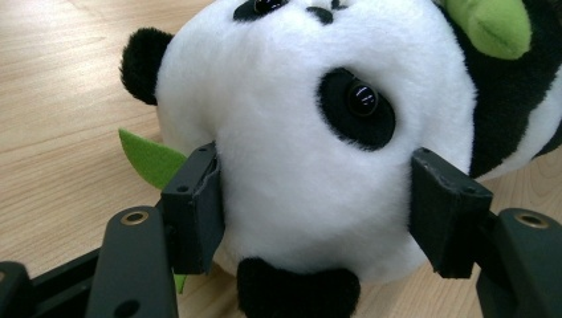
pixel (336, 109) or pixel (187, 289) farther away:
pixel (187, 289)
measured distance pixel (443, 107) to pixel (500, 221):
0.049 m
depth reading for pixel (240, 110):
0.095 m
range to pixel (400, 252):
0.090 m
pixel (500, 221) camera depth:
0.062 m
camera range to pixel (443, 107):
0.099 m
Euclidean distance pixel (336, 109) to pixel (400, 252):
0.050 m
